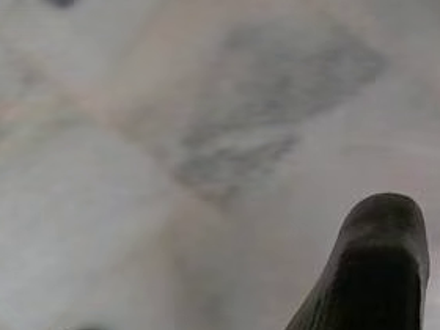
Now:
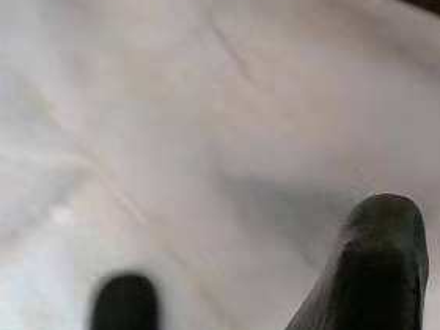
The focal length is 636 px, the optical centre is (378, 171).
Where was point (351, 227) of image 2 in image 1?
on the gripper
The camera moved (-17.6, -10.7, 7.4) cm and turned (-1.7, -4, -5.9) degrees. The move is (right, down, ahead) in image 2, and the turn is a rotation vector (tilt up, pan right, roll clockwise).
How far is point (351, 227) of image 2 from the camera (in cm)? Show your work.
In image 1: it moves with the camera, so can't triangulate
Depth ≈ 8.1 cm
